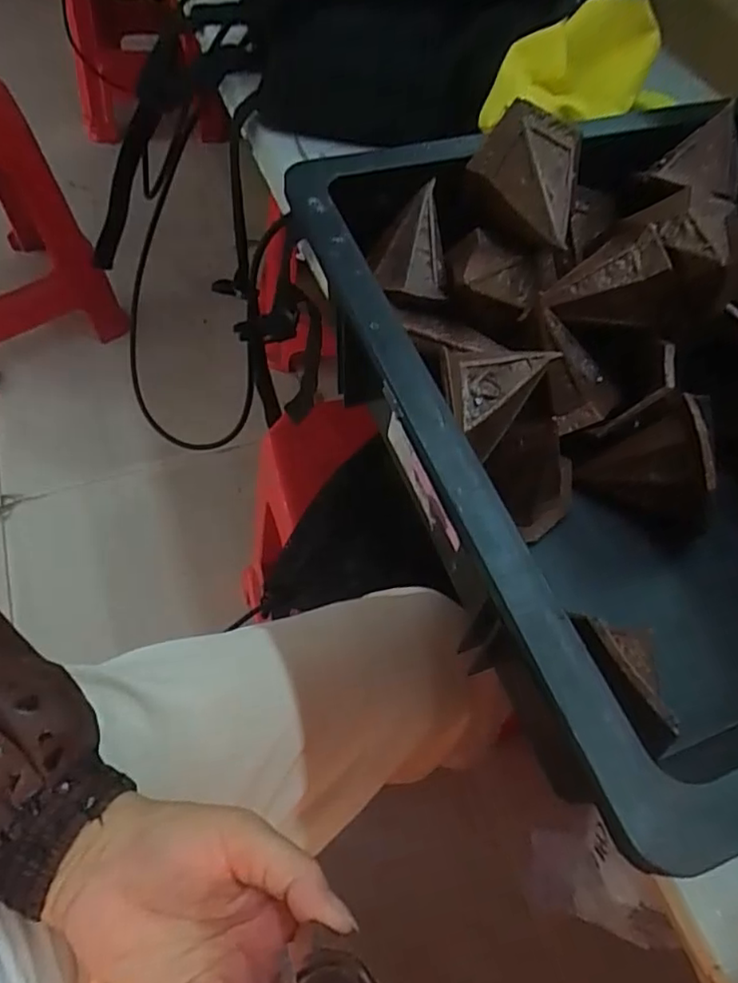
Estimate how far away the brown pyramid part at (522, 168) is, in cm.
30.4
